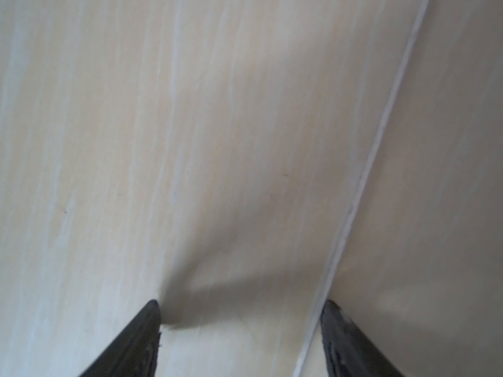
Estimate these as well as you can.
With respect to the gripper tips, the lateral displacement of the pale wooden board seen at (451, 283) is 8 centimetres to the right.
